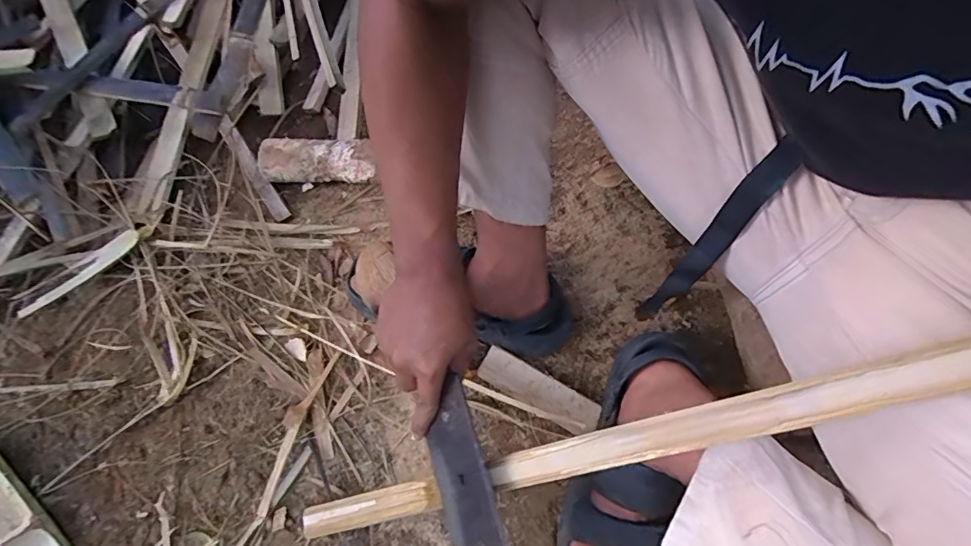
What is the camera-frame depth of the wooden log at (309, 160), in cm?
70.3
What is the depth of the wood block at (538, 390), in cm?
57.6
